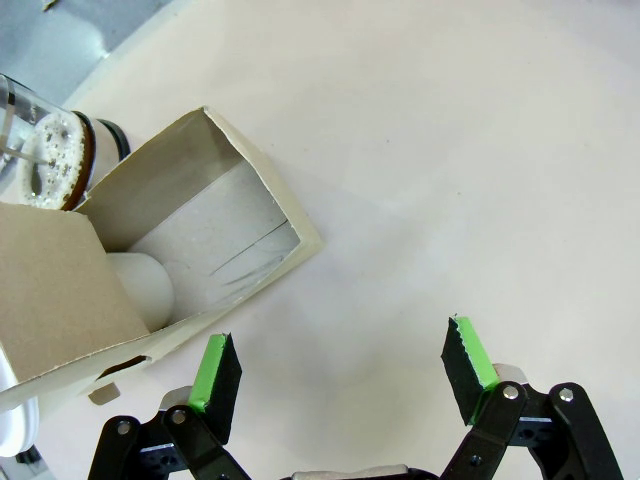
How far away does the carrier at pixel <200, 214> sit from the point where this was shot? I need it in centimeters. 25.6 cm
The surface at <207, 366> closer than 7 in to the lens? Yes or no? Yes
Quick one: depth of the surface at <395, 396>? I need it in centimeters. 23.0 cm
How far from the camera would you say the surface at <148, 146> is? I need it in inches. 6.6 in
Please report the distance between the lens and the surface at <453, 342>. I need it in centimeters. 12.5 cm
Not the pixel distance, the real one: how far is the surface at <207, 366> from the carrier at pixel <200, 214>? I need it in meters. 0.162 m
